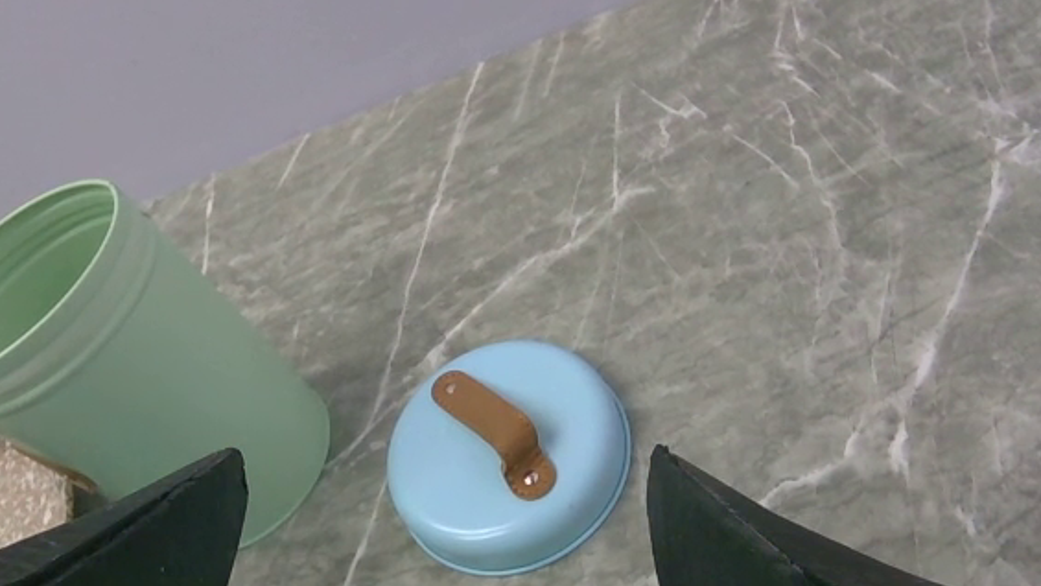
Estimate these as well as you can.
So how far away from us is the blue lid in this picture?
roughly 29.9 centimetres

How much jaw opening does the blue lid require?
roughly 10.2 centimetres

